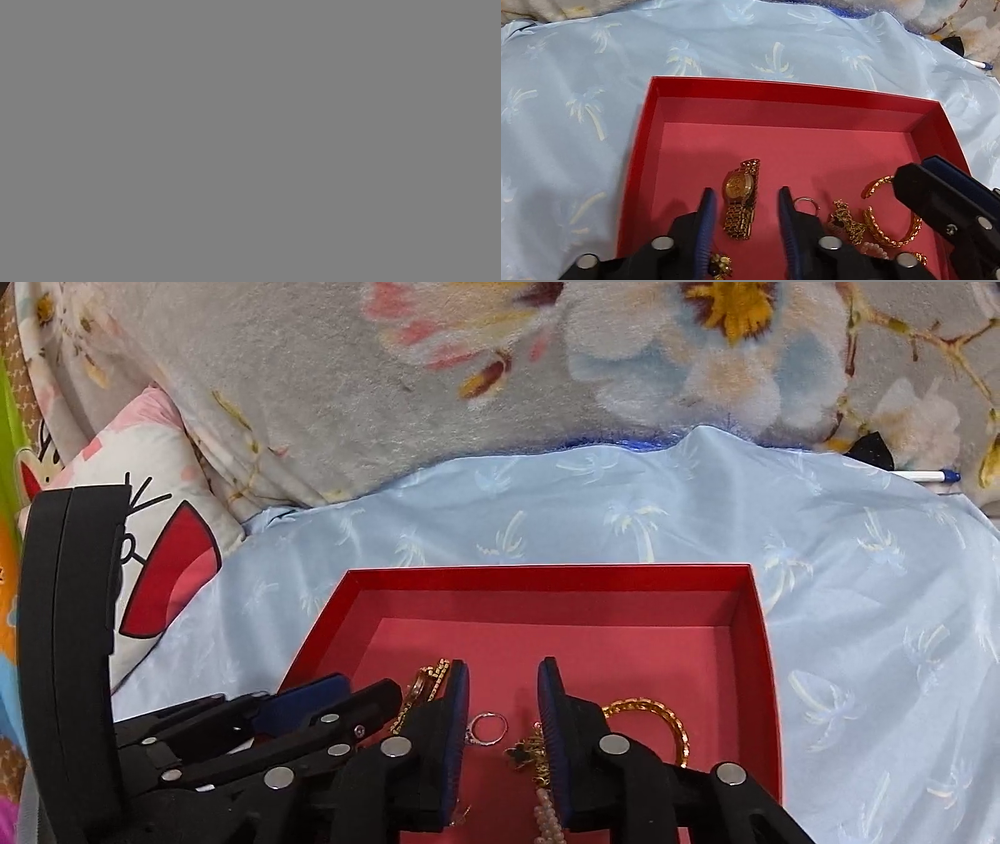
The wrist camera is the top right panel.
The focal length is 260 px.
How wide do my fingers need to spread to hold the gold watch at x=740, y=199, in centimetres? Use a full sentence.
A gripper closing on the gold watch at x=740, y=199 needs an opening of about 2.1 cm.
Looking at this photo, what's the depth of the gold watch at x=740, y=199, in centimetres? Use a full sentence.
Seen from the camera, the gold watch at x=740, y=199 lies at a depth of 15.9 cm.
